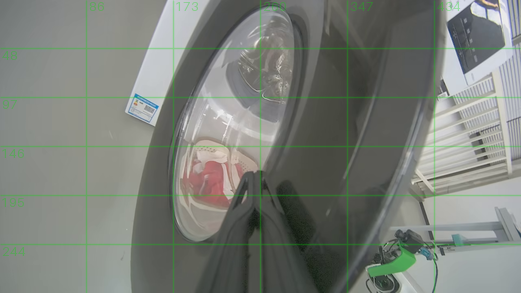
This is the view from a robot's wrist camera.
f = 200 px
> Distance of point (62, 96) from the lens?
About 58.0 cm.
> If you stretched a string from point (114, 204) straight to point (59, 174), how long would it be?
About 15.8 cm.
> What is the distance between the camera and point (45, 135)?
About 52.3 cm.
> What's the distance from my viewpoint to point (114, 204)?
About 57.3 cm.
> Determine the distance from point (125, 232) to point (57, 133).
About 34.9 cm.
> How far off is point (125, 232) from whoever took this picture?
About 55.7 cm.
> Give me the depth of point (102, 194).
About 56.1 cm.
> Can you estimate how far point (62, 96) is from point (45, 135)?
About 14.0 cm.
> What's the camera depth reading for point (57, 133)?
About 54.6 cm.
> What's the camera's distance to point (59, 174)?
About 51.3 cm.
